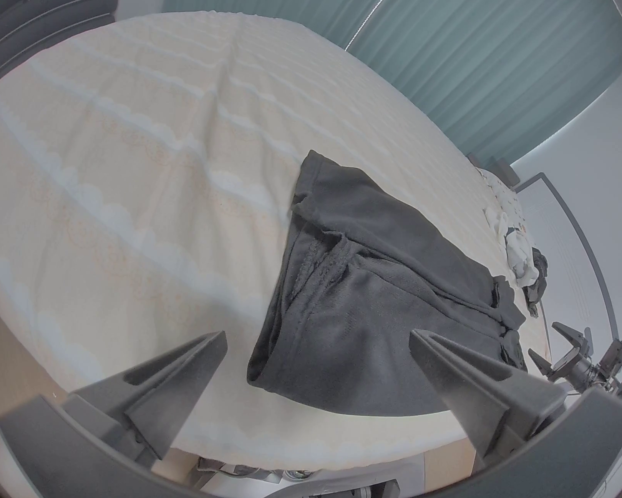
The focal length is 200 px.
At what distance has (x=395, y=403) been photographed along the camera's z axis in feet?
0.397

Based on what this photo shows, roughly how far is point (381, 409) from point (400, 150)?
1.375 ft

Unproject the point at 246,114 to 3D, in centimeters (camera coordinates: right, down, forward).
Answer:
(-7.1, -14.4, 18.2)

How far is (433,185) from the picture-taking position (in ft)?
1.203

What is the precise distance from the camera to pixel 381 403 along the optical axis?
0.384 feet

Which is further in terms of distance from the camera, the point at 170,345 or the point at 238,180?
the point at 238,180

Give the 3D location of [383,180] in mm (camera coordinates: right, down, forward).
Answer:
(101, -95, 258)

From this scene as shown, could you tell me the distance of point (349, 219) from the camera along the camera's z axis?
16.7cm

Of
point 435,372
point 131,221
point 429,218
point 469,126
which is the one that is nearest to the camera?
point 435,372

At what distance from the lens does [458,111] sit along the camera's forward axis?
109.4 centimetres

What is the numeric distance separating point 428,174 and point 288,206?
386 mm

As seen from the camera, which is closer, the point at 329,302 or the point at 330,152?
the point at 329,302

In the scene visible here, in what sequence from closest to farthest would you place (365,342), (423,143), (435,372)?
(435,372) → (365,342) → (423,143)

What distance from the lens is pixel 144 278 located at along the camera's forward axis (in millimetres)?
86

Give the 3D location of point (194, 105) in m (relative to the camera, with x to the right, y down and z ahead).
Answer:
(-0.114, -0.137, 0.149)

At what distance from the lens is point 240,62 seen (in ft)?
0.737

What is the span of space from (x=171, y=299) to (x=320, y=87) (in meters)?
0.404

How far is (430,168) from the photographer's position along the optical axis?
16.46 inches

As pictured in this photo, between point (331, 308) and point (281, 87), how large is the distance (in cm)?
30.3

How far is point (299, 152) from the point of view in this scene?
19.5 cm

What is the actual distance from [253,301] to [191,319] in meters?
0.037

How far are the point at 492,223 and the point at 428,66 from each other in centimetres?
123.0

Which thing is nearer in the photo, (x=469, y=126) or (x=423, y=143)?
(x=423, y=143)
